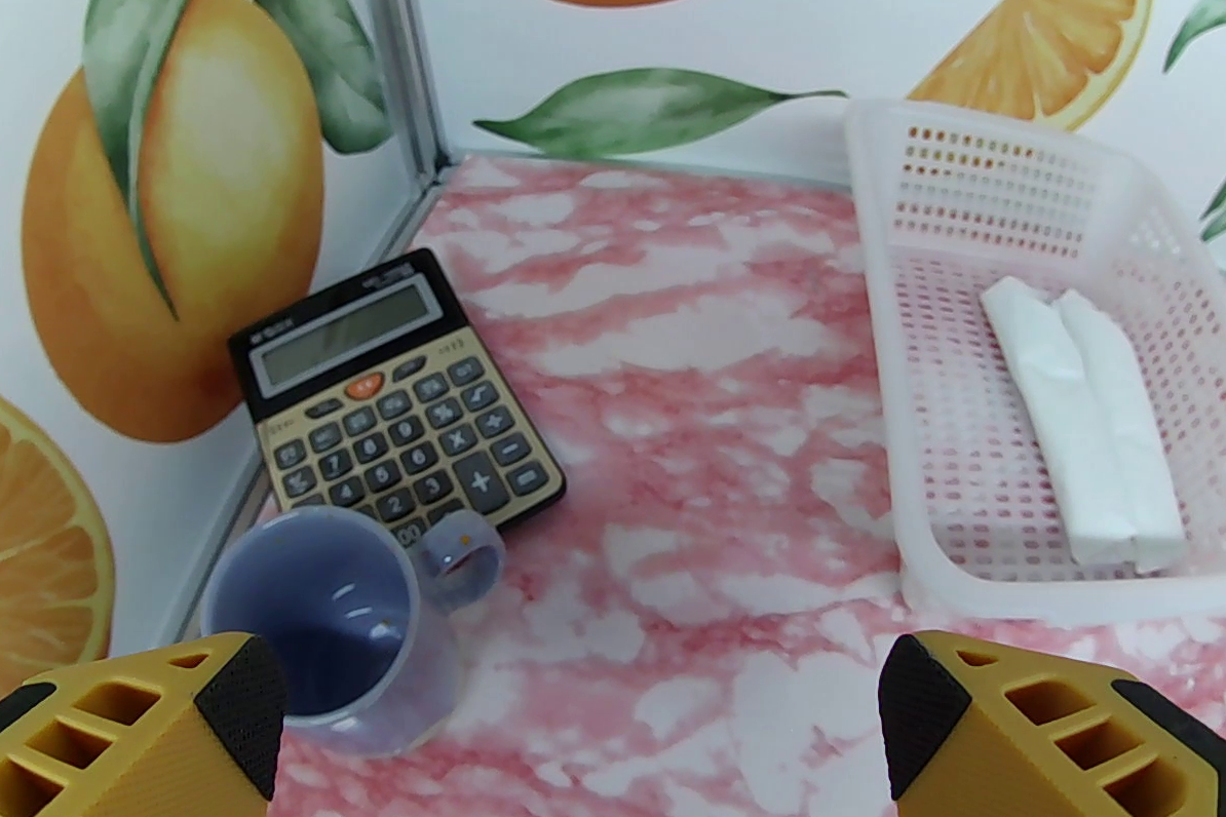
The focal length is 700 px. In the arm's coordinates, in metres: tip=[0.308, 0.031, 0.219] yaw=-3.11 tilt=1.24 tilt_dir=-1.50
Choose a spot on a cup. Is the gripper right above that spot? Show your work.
Cup: pixel (318, 605)
Spot straight below the gripper: (599, 798)
Offset right in the image ≈ -0.121 m
Offset up in the image ≈ 0.081 m
Image right, in the arm's axes = (cos(yaw), sin(yaw)) = (cos(-3.11), sin(-3.11)) = (-1.000, -0.032)
Image up, in the arm's axes = (-sin(yaw), cos(yaw)) = (0.032, -1.000)
Move = offset right * image right + offset up * image up = -0.121 * (-1.000, -0.032) + 0.081 * (0.032, -1.000) = (0.124, -0.077) m
New position = tip + move = (0.308, 0.031) + (0.124, -0.077) = (0.432, -0.046) m
Length of the move = sqrt(0.124^2 + (-0.077)^2) = 0.146 m
Lined up (within 0.02 m)? 0.146 >= 0.02, so no
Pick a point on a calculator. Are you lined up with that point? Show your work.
Calculator: pixel (399, 409)
Spot straight below the gripper: (599, 798)
Offset right in the image ≈ -0.099 m
Offset up in the image ≈ 0.203 m
Image right, in the arm's axes = (cos(yaw), sin(yaw)) = (cos(-3.11), sin(-3.11)) = (-1.000, -0.032)
Image up, in the arm's axes = (-sin(yaw), cos(yaw)) = (0.032, -1.000)
Move = offset right * image right + offset up * image up = -0.099 * (-1.000, -0.032) + 0.203 * (0.032, -1.000) = (0.105, -0.200) m
New position = tip + move = (0.308, 0.031) + (0.105, -0.200) = (0.413, -0.169) m
Length of the move = sqrt(0.105^2 + (-0.200)^2) = 0.226 m
Lined up (within 0.02 m)? 0.226 >= 0.02, so no
